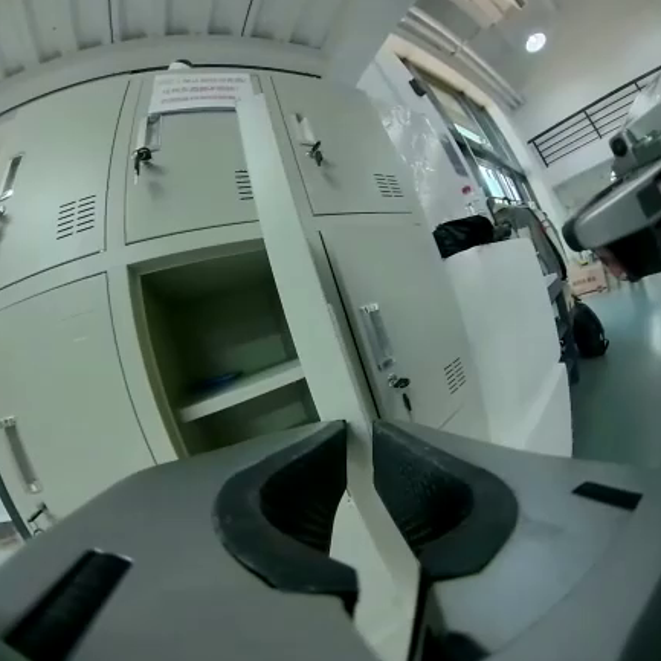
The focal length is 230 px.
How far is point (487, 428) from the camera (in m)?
0.523
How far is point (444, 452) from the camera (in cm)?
6.8
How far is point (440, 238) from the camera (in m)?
0.580
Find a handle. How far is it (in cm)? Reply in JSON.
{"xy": [376, 330], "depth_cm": 40.7}
